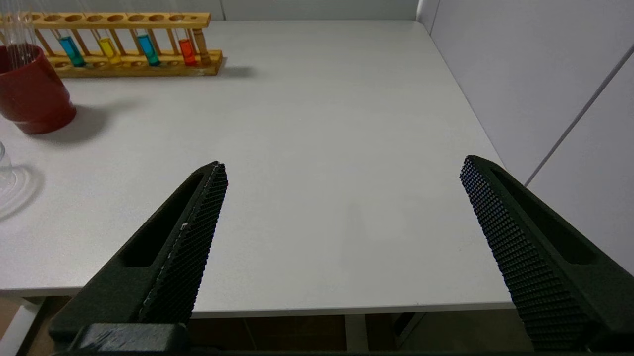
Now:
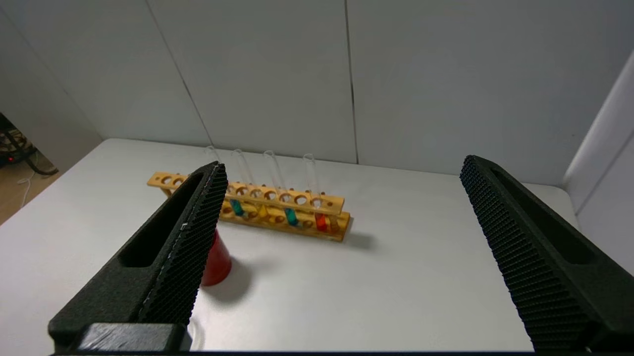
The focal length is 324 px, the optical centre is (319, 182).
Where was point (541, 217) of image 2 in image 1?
on the gripper
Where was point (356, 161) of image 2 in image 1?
[224, 17]
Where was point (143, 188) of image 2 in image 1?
out of view
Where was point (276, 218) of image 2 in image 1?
[132, 63]
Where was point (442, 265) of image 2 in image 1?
[324, 79]
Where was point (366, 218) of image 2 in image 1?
[241, 57]
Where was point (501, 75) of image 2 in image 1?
out of view
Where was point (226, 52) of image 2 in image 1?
out of view
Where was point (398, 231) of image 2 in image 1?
[277, 62]
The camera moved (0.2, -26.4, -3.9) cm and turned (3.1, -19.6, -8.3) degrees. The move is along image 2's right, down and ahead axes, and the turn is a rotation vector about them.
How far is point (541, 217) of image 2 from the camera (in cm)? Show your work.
Match in image 1: it moves with the camera, so can't triangulate
Estimated depth ≈ 9.4 cm
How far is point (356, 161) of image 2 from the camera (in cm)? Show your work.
Match in image 1: (224, 17)
Lens distortion: small
Without the rotation = (224, 17) rotated by (-3.1, 19.6, 8.3) degrees = (360, 39)
Parallax in y = 39 - 161 = -122 px
Pixels from centre = 39 - 182 = -143 px
Depth = (focal length · move down - pixels from centre · move ahead) / parallax = (324 · (-26.4) - (-143) · (-3.9)) / (-122) = (-8553.6 - 557.7) / (-122) = -9111.3 / (-122) = 74.7 cm
